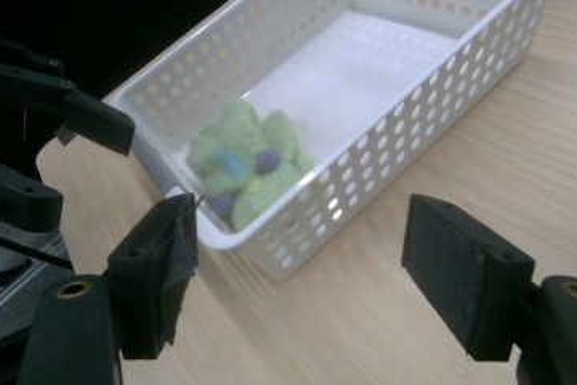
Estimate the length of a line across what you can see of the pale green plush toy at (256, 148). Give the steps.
Real span ≈ 8.6 cm
Edges: (208, 197), (287, 118)
Span in the image = sqrt((287 - 208)^2 + (197 - 118)^2) = 112 px
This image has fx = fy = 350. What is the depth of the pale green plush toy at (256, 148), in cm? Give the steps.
Depth = focal length * real span / span in the image = 350 * 8.6 / 112 = 26.9 cm
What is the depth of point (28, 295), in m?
1.25
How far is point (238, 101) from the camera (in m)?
0.27
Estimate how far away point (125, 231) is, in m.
0.32
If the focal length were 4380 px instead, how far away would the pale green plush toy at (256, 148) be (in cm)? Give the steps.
Depth = focal length * real span / span in the image = 4380 * 8.6 / 112 = 336.3 cm
